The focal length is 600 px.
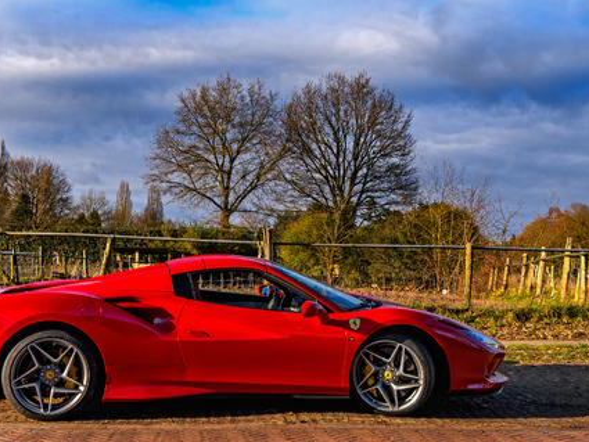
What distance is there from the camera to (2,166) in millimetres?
57326

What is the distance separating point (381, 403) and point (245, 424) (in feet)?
3.79

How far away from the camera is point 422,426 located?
191 inches

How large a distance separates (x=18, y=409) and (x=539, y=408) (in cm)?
459

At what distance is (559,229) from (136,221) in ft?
128

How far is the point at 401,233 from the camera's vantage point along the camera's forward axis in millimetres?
19747

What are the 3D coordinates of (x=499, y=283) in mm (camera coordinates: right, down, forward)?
(6428, 1949, 19345)

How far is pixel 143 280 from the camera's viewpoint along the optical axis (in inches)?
197

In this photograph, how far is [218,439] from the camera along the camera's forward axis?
418 centimetres

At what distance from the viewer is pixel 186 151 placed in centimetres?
3350

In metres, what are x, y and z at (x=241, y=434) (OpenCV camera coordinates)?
(-0.38, 1.54, 4.37)

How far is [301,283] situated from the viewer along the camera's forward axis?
17.3 feet

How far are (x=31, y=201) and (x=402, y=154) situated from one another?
32.3 m

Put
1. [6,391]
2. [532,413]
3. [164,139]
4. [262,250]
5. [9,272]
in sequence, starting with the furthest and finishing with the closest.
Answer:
[164,139] > [9,272] > [262,250] > [532,413] > [6,391]

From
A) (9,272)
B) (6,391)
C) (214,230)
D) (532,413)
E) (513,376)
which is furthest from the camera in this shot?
(214,230)

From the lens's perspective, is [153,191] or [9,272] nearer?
[9,272]

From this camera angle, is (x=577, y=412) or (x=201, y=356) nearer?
(x=201, y=356)

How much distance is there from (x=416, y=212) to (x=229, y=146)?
16379 mm

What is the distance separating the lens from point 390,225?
2150cm

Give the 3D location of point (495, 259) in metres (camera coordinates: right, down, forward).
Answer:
(6.09, 1.17, 18.67)

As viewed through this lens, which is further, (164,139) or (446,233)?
(164,139)

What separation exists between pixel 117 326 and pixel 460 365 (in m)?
2.86

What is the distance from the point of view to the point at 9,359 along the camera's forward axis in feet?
15.1
